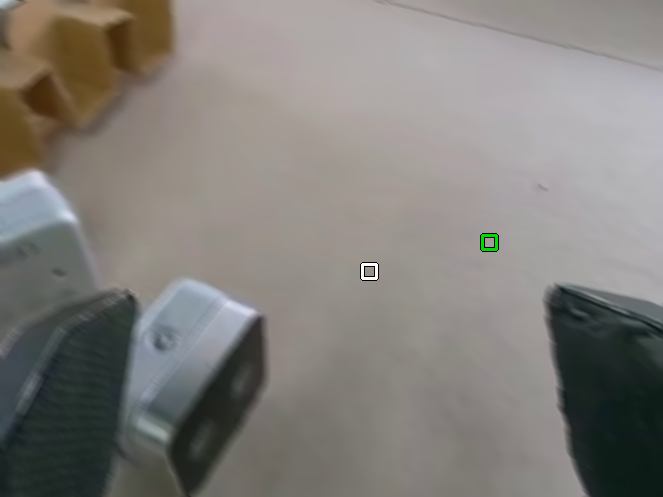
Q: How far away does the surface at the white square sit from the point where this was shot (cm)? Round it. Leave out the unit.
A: 19
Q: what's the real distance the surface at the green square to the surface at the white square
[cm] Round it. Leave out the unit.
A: 5
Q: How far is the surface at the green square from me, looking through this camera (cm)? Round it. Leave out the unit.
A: 20
